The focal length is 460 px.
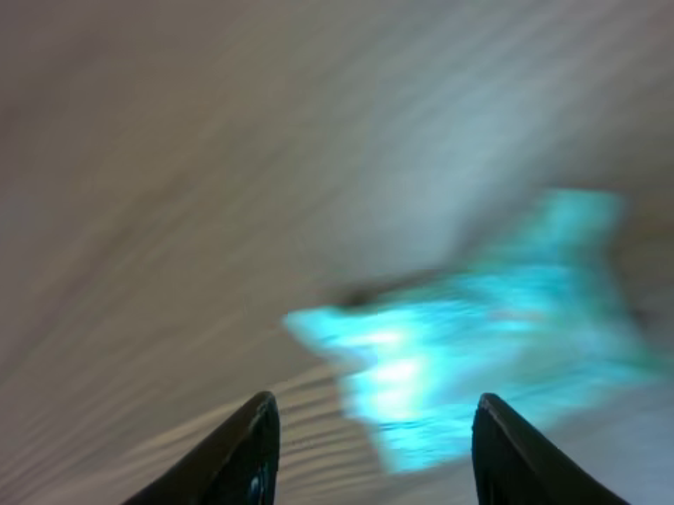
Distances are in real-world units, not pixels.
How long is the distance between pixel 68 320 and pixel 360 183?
220 mm

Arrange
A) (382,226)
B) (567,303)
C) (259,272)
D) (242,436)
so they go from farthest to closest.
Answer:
(259,272) → (382,226) → (567,303) → (242,436)

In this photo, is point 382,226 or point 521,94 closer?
point 521,94

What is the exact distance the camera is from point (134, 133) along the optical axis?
25.5 centimetres

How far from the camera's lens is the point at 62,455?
332 millimetres

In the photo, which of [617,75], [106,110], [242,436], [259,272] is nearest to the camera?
[242,436]

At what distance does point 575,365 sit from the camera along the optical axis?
7.12 inches

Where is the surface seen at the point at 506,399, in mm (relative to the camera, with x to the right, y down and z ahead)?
(75, 65, 196)

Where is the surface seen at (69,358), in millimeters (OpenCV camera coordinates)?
(-173, 69, 310)

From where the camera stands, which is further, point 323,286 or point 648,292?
point 323,286

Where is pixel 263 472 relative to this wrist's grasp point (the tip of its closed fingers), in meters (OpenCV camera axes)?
(-0.021, 0.006, -0.011)

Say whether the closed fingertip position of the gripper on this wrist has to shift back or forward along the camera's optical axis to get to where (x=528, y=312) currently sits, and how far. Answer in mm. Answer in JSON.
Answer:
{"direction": "forward", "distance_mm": 90}

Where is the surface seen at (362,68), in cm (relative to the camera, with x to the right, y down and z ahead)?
(1.2, -8.0, 19.6)

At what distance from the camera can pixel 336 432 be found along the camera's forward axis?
23.5 centimetres

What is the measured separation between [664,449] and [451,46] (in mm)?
184

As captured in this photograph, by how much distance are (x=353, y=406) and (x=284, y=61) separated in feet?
0.555

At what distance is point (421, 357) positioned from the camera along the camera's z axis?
209mm

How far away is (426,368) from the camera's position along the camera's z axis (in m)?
0.209

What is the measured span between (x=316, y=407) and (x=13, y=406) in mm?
247

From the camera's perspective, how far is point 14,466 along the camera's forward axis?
14.06 inches

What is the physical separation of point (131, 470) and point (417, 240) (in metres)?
0.247

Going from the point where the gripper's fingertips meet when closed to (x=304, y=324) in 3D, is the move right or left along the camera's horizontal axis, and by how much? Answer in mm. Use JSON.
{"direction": "left", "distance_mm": 24}

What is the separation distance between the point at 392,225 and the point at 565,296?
0.257 ft

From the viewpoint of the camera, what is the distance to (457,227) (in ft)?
0.629

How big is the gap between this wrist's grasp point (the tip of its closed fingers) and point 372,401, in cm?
13.5

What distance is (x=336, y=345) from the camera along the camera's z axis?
226 millimetres

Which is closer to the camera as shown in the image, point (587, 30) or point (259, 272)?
point (587, 30)
